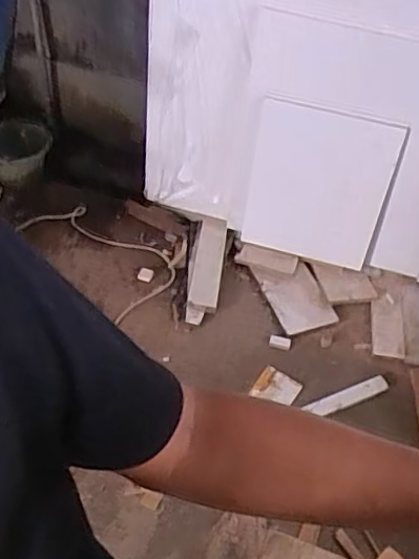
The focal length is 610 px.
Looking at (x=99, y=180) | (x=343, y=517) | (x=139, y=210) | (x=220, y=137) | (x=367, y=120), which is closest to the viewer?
(x=343, y=517)

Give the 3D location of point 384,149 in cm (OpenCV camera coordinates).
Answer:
(50.5, -37.0, 176.3)

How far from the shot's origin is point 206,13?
1.747 m

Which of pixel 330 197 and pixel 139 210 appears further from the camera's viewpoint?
pixel 139 210

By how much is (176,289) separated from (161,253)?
0.509 ft

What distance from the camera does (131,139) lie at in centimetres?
217.5

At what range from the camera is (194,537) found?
147.7cm

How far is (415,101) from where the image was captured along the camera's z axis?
5.955 ft

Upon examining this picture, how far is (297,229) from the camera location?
6.574ft

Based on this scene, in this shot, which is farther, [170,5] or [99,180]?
[99,180]

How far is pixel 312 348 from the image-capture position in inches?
73.37

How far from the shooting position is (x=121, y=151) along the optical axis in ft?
7.443

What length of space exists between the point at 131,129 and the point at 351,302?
0.956 meters

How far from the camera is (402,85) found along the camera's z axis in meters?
1.787

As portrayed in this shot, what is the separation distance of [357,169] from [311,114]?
8.53 inches

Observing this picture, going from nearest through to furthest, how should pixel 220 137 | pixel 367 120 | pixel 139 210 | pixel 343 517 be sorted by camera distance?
1. pixel 343 517
2. pixel 367 120
3. pixel 220 137
4. pixel 139 210

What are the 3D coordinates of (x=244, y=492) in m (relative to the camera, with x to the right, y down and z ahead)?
(0.025, 0.152, 0.422)

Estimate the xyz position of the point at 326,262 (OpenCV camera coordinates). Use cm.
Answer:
(38.5, -5.5, 200.0)

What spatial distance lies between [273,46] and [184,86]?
0.297 meters

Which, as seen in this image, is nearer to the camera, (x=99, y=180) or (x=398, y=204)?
(x=398, y=204)

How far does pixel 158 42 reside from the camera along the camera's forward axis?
1870 millimetres

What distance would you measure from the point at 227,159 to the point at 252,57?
1.044 feet

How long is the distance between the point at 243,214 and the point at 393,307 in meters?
0.577
